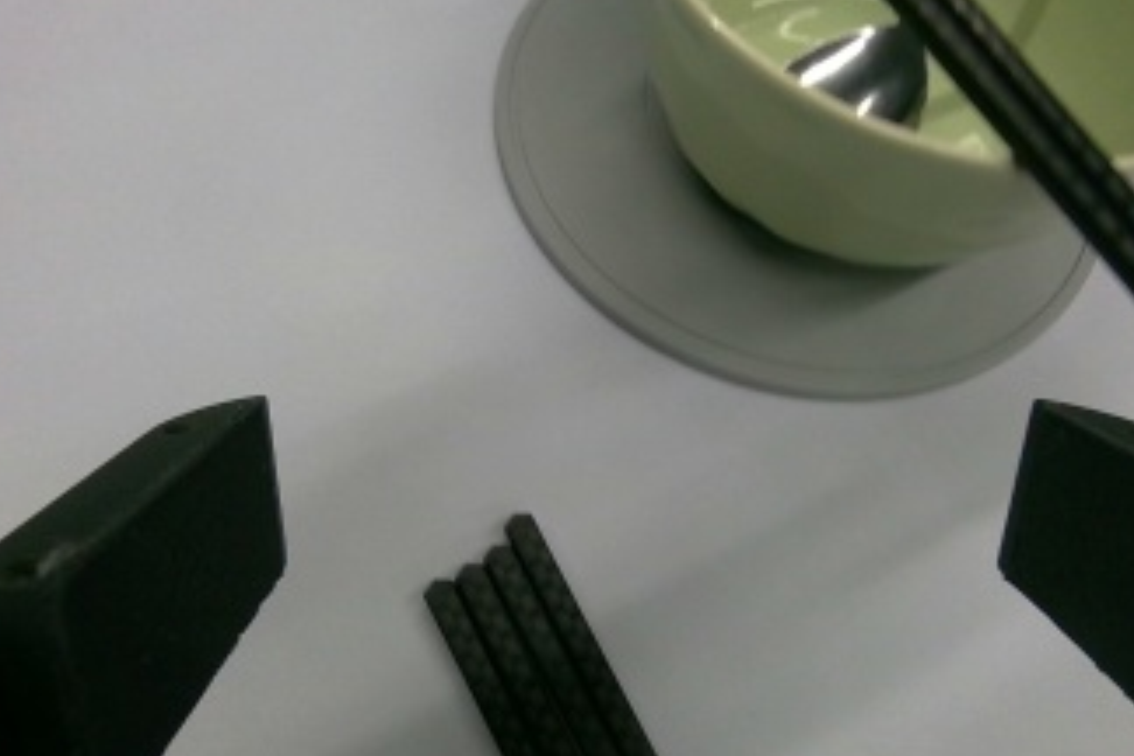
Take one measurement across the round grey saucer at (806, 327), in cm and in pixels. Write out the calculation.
Real size: about 14.1 cm
Edge pixels: (501, 63), (984, 365)
Size in pixels = sqrt((984 - 501)^2 + (365 - 63)^2) = 570 px
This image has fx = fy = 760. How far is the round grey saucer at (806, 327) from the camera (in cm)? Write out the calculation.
Distance from the camera = focal length * real size / size in pixels = 760 * 14.1 / 570 = 18.8 cm
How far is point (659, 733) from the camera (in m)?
0.143
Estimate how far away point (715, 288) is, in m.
0.177
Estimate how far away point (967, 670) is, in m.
0.151
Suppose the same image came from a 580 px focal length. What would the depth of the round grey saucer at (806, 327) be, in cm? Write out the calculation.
Distance from the camera = focal length * real size / size in pixels = 580 * 14.1 / 570 = 14.3 cm
